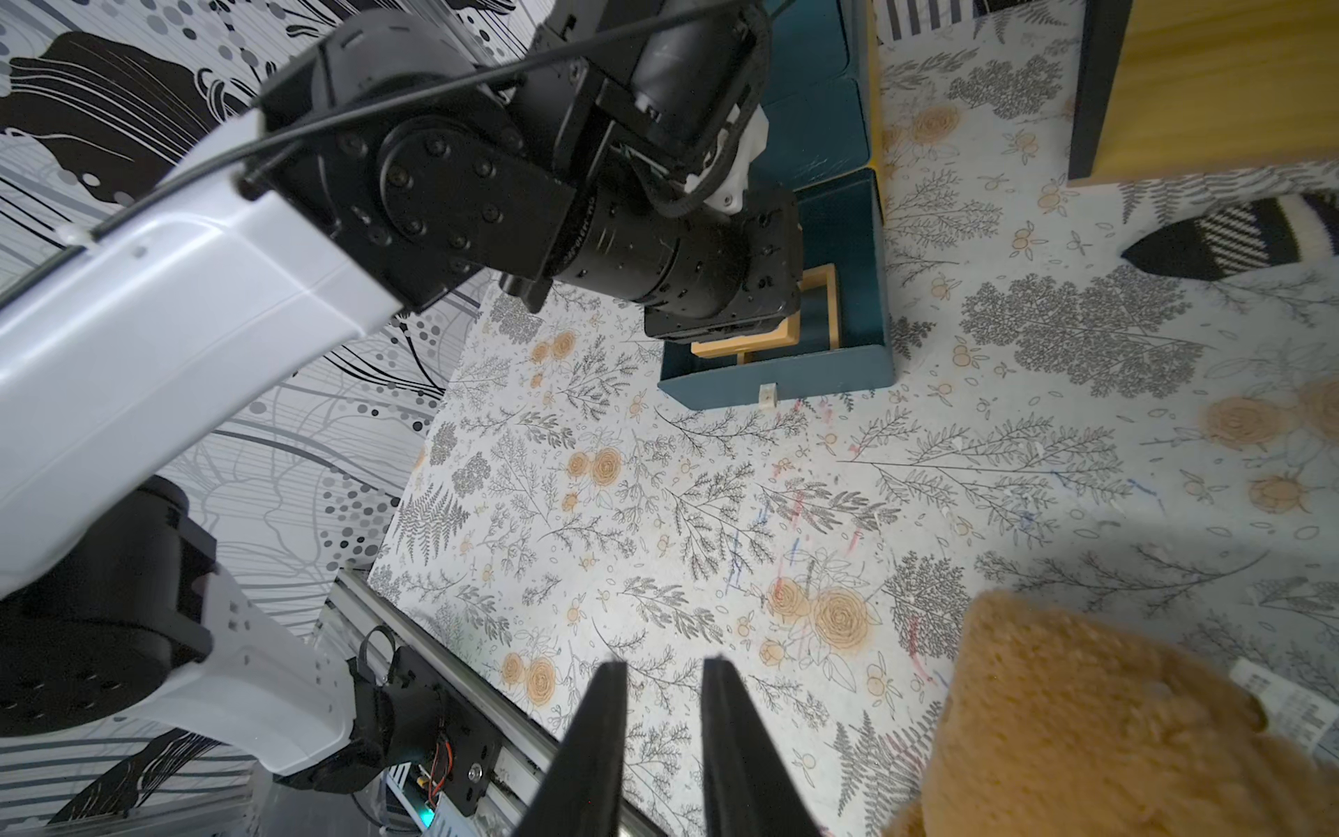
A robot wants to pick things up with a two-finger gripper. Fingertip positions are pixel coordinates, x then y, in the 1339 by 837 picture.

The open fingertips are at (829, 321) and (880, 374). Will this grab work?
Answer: No

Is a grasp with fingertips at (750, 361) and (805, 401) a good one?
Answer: Yes

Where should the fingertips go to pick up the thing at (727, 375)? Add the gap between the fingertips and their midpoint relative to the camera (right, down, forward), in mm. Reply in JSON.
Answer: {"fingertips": [[792, 354], [795, 402]], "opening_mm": 40, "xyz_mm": [105, -31, 374]}

